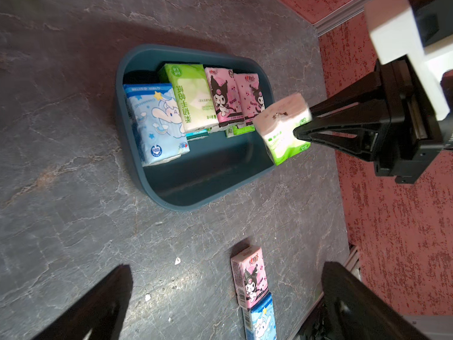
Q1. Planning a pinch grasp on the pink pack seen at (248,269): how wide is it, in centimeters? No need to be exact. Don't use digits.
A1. five centimetres

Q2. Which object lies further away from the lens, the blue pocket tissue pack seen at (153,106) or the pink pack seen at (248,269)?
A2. the pink pack

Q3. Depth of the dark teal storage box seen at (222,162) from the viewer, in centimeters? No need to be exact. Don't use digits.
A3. thirty-three centimetres

